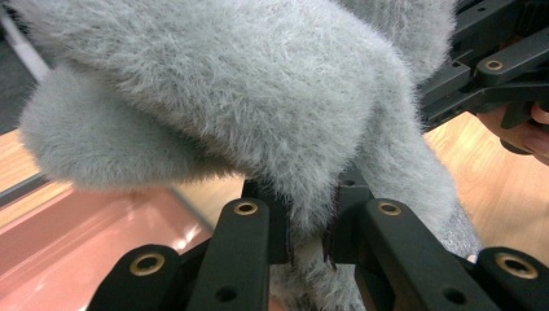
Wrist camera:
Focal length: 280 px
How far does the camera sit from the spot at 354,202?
8.1 centimetres
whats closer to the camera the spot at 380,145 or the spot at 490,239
the spot at 380,145
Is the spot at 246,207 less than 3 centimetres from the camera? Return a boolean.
false
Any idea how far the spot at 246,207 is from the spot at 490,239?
42.0 centimetres
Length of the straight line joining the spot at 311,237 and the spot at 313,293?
2.0 centimetres
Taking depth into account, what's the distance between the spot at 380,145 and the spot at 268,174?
3.8 centimetres
